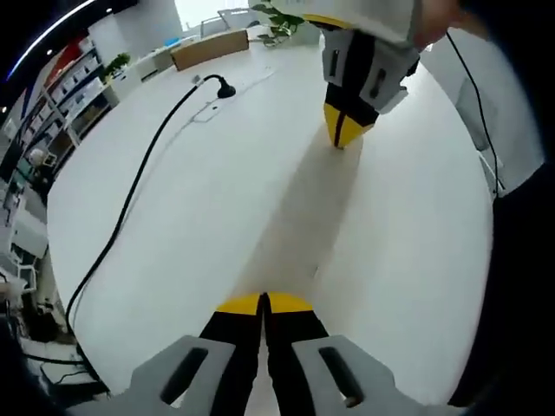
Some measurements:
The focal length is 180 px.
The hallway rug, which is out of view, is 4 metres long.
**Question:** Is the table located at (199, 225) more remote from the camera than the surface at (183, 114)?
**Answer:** no

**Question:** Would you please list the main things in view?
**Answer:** There are gripper fingers with yellow tips, a black cable, a white table, a green plant and some shelves.

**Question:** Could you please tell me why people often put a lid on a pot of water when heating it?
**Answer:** A lid traps heat and steam, so the water comes to a boil faster.

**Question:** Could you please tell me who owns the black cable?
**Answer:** The photo can't show that.

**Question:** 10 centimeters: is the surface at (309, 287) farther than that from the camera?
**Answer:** yes

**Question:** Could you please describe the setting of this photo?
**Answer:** It is an indoor room with a large white tabletop in the foreground and shelves in the background.

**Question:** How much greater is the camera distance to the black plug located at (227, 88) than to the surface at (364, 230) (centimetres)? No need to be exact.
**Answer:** about 13 centimeters

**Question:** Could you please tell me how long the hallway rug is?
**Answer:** 4 metres

